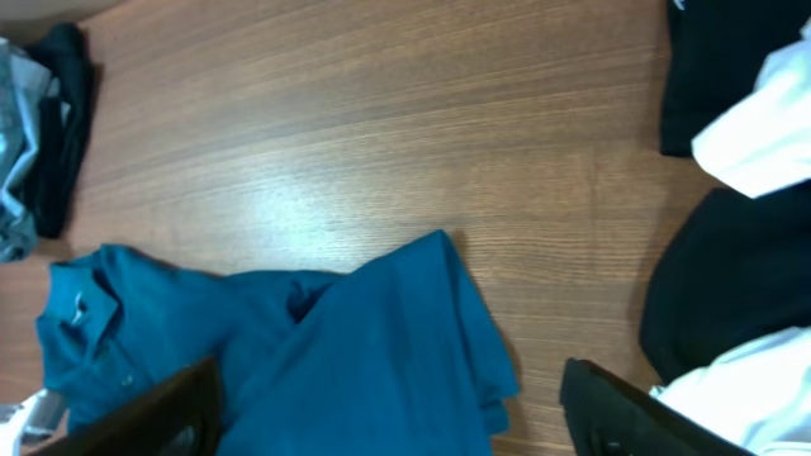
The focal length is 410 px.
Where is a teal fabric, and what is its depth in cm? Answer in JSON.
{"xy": [361, 356], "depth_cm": 33.1}
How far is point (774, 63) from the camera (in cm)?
22.6
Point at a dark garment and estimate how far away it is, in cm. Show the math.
Position in the image: (730, 280)
Opposite edges: (725, 190), (725, 351)
Span in the image = 351 - 190 = 161 px
Actual span ≈ 9.6 cm
Depth = focal length * actual span / span in the image = 410 * 9.6 / 161 = 24.4 cm
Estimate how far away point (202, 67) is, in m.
0.48
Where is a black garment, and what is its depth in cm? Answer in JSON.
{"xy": [727, 32], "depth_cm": 25.9}
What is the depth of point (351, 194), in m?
0.39
